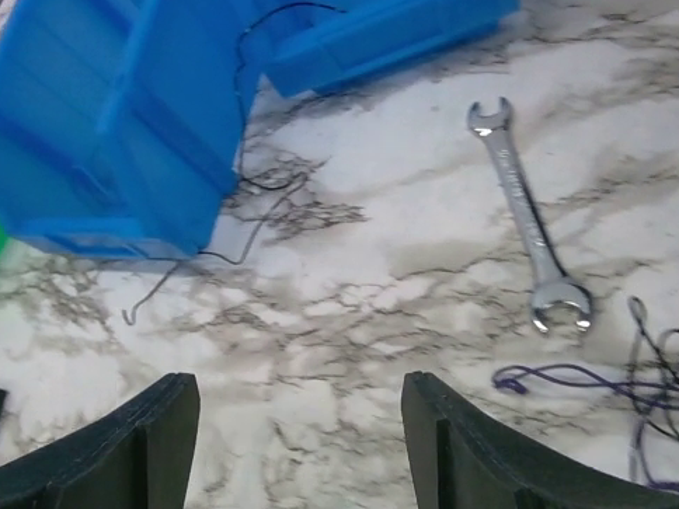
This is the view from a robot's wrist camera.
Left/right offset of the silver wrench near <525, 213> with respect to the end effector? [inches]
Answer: 4.5 inches to the right
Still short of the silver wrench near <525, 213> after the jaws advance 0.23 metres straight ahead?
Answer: No
